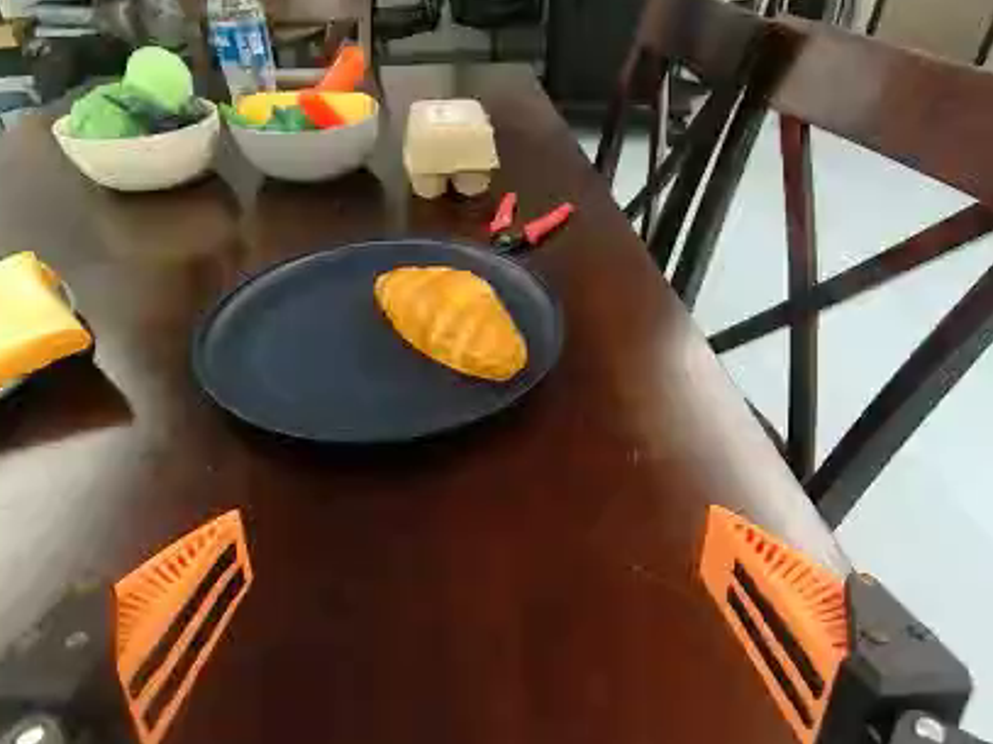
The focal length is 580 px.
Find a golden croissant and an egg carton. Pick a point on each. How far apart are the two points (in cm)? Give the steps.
Golden croissant: pixel (455, 318), depth ≈ 38.0 cm
Egg carton: pixel (455, 137), depth ≈ 59.2 cm
Offset across the image ≈ 21.8 cm
Depth offset = 59.2 − 38.0 = 21.2 cm
Straight-line distance = √(offset across the image² + depth offset²) = √(21.8² + 21.2²) = 30.4 cm
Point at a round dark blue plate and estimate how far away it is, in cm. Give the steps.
Location: (281, 389)
Edges: (191, 370), (563, 317)
Size in pixels = √((563 − 191)² + (370 − 317)²) = 376 px
True size ≈ 25.7 cm
Depth = focal length × true size / size in pixels = 580 × 25.7 / 376 = 39.6 cm
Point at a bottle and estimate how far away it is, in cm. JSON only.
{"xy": [237, 30], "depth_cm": 59.4}
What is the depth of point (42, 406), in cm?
37.8
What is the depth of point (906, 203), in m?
2.285
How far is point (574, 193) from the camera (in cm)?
64.1
